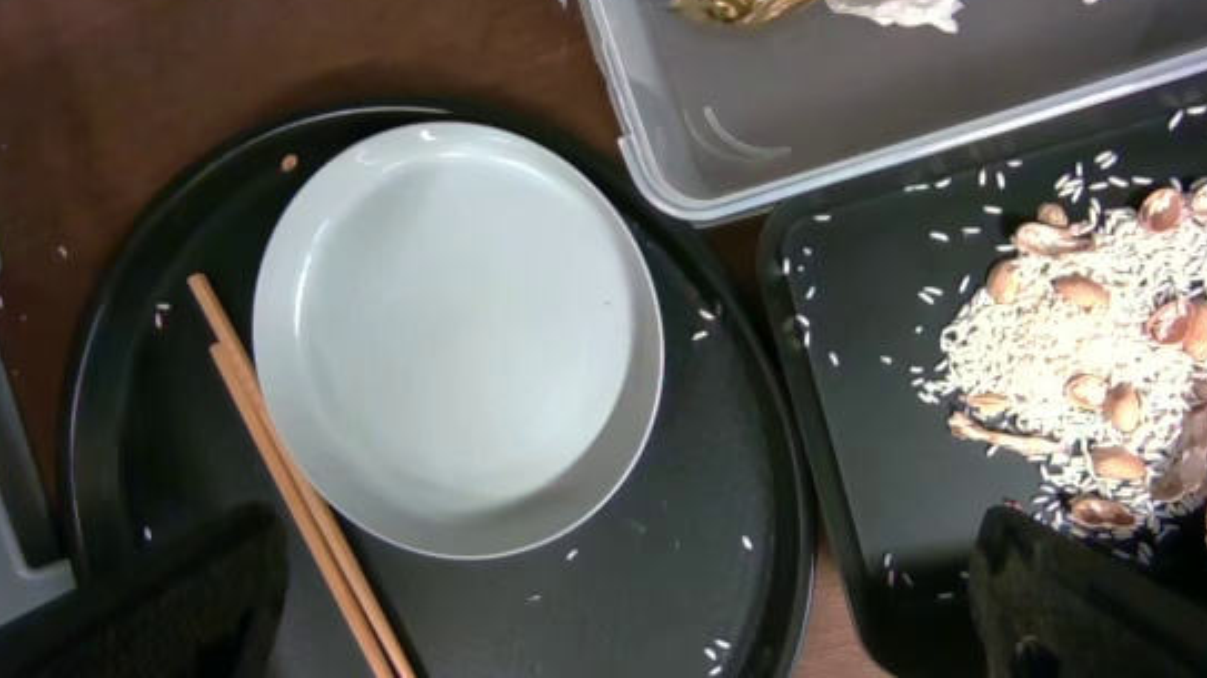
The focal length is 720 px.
Question: Which half, top or bottom, does the rectangular tray at 910,485 occupy after the frame is given a three-quarter turn anticlockwise?
Answer: bottom

Question: Suppose a sheet of paper hides the photo's right half. Would most of the rectangular tray at 910,485 be hidden?
Answer: yes

